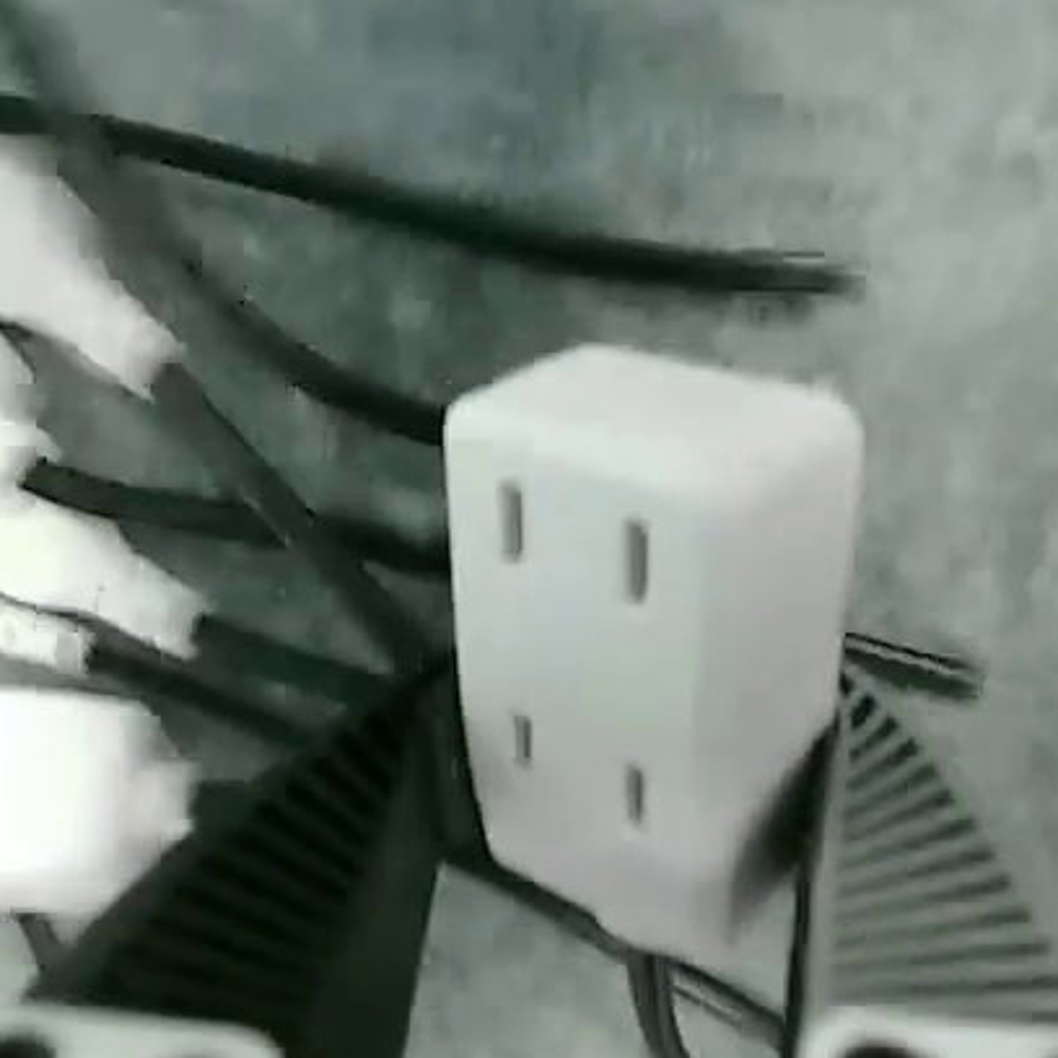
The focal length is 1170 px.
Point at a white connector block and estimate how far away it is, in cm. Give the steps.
Pixel: (29, 265)
Edges: (6, 318), (72, 197)
Apparent size = sqrt((72 - 6)**2 + (318 - 197)**2) = 138 px
Physical size ~ 2.0 cm
Depth = focal length * physical size / apparent size = 1170 * 2.0 / 138 = 17.0 cm
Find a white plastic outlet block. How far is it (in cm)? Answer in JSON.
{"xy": [652, 512], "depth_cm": 10.0}
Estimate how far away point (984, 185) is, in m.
0.140
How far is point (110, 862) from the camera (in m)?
0.185
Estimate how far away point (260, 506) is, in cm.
16.7
